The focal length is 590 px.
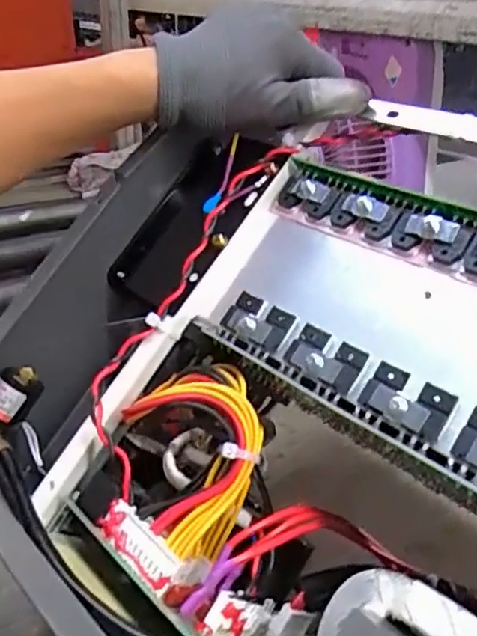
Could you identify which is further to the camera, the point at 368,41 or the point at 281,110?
the point at 368,41

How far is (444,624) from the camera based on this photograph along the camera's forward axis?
0.231 metres

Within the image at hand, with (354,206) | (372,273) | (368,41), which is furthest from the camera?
(368,41)

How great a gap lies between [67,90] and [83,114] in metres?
0.015

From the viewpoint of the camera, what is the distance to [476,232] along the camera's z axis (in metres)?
0.268

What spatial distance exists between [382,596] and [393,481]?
265 mm

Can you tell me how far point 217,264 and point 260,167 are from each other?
2.41 inches

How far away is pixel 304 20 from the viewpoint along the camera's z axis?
0.726 metres

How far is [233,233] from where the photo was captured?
33.8 cm

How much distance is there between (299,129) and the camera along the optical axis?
13.34 inches

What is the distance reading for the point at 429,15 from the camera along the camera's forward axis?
23.60 inches

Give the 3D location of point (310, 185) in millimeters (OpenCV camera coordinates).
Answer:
(40, -74, 326)

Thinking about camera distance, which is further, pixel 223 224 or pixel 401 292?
pixel 401 292

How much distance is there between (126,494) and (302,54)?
249mm

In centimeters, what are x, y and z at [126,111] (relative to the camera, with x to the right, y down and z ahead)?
(-6.2, -11.6, 33.3)

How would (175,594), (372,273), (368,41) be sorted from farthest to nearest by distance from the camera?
(368,41), (372,273), (175,594)

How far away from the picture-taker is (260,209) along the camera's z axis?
1.121 feet

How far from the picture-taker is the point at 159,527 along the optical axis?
0.925ft

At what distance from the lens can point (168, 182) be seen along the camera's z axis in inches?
15.10

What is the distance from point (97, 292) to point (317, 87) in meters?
0.199

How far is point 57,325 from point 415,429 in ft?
0.866

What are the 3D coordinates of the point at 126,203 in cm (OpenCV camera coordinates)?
(-7.0, -7.4, 38.1)

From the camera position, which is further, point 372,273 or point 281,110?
point 372,273
